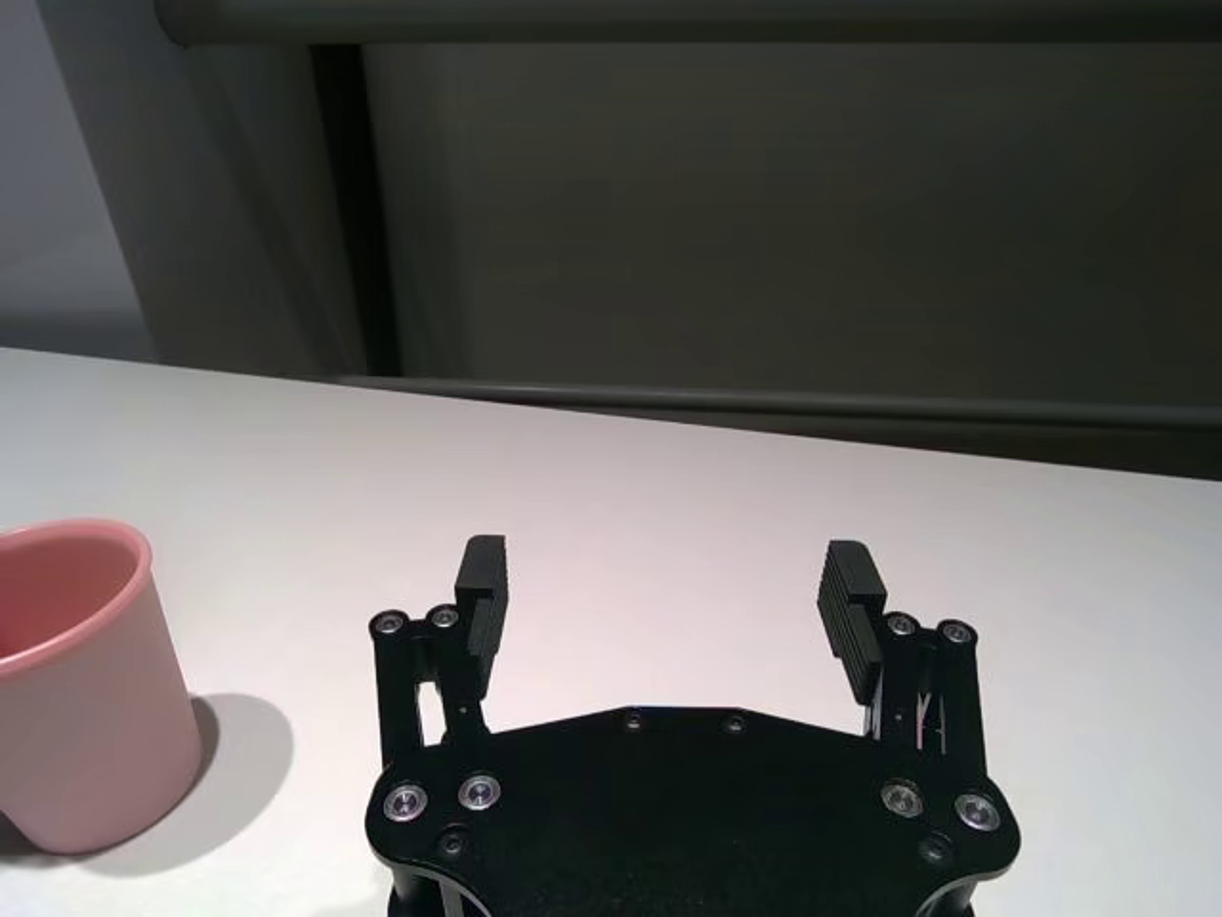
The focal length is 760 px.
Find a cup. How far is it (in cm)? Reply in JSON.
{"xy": [100, 734], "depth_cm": 20.7}
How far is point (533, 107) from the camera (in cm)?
81.2
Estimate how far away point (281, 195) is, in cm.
79.4
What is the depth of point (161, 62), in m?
0.608
